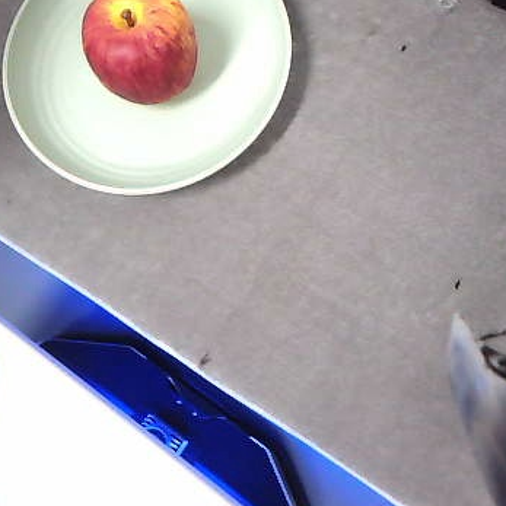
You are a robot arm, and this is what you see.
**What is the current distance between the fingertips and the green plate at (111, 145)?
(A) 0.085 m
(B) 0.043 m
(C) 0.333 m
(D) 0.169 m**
(C)

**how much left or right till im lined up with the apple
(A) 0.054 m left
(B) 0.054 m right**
(A)

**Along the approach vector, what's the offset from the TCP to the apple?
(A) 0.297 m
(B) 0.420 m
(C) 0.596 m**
(A)

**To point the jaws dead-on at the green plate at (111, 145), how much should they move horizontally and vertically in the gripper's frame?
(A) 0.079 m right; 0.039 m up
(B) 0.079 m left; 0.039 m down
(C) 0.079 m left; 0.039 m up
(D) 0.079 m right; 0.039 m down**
(B)

